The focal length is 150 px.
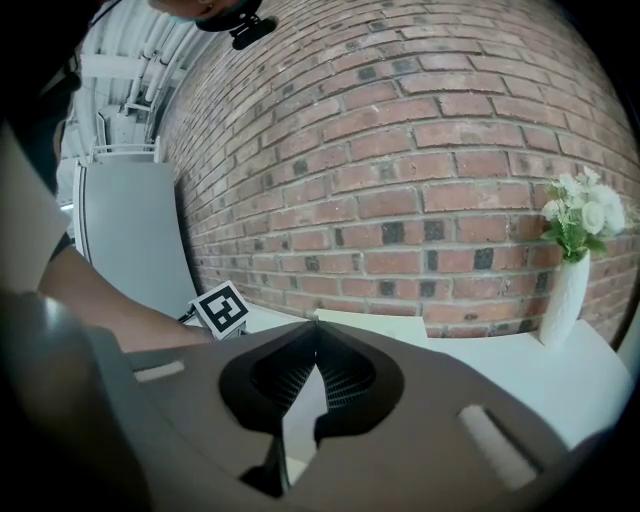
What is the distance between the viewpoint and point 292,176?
1.104 ft

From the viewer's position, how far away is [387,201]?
0.26m

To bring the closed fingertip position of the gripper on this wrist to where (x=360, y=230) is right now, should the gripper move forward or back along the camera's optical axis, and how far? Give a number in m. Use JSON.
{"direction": "forward", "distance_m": 0.192}

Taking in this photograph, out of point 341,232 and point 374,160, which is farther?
point 341,232

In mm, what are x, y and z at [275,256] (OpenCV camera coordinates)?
(-130, 16, 423)

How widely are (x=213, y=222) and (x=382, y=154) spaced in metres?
0.65

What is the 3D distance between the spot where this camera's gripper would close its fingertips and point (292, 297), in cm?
34.7

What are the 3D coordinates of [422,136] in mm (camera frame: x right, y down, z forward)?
(181, -204, 200)

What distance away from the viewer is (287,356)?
7.0 centimetres

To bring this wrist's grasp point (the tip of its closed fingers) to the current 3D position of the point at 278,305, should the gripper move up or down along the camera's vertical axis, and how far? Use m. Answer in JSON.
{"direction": "down", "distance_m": 0.128}

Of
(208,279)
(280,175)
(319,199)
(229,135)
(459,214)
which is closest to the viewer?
(459,214)

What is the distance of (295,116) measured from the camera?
0.955ft

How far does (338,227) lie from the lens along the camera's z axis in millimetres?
318

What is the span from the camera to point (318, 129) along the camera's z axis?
27.9 centimetres

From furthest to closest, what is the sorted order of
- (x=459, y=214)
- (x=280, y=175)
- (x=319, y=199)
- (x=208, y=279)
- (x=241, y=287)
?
(x=208, y=279) > (x=241, y=287) > (x=280, y=175) > (x=319, y=199) > (x=459, y=214)

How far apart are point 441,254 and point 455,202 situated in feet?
0.32

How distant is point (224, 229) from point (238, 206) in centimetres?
13.5

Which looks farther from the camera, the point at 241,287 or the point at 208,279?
the point at 208,279

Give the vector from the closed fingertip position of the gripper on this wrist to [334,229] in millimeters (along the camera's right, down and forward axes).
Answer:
(36, -99, 217)

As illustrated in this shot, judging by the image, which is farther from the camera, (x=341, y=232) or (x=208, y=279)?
(x=208, y=279)

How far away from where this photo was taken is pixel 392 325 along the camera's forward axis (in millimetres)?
269

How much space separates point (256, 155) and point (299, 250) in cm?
30.0

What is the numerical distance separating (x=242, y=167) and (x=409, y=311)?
0.60 metres

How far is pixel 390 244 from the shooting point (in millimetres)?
278

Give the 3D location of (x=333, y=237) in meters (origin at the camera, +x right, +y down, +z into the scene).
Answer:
(0.028, -0.030, 0.329)

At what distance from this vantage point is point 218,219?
20.71 inches

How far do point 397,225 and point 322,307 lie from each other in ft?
0.90
